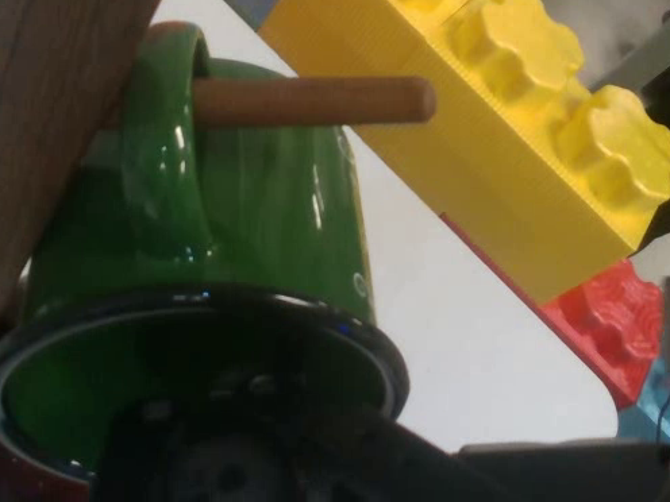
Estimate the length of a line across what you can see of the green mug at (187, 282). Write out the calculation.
Actual span ≈ 8.7 cm
Opposite edges: (56, 214), (405, 397)
Span in the image = √((405 - 56)² + (397 - 214)²) = 394 px
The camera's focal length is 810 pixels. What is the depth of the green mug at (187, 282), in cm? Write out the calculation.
Depth = focal length × actual span / span in the image = 810 × 8.7 / 394 = 17.9 cm
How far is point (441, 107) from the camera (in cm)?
86.2
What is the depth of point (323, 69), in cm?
90.8
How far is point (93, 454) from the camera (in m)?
0.20
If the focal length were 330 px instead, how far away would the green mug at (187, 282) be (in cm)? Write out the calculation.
Depth = focal length × actual span / span in the image = 330 × 8.7 / 394 = 7.3 cm
